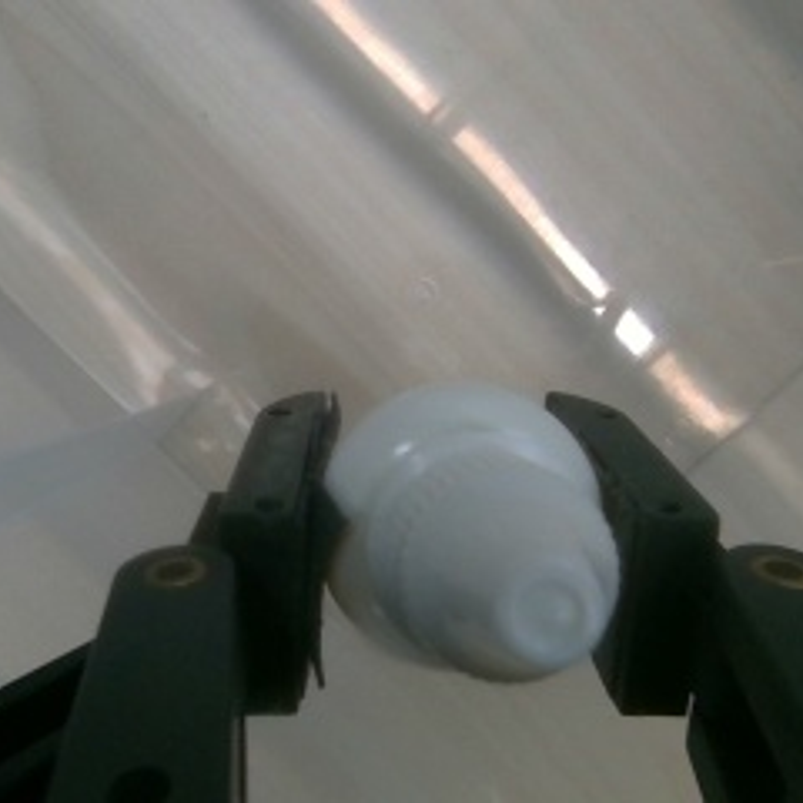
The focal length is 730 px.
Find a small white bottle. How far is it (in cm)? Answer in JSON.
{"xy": [473, 577], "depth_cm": 6.7}
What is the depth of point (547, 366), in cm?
16.6
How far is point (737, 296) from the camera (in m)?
0.16
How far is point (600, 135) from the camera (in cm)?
15.8
